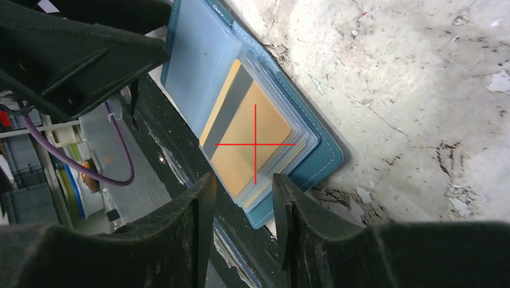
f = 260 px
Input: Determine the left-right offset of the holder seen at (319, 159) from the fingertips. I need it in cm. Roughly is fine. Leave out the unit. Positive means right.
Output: 4
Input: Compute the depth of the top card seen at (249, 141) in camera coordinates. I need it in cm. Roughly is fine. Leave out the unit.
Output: 16
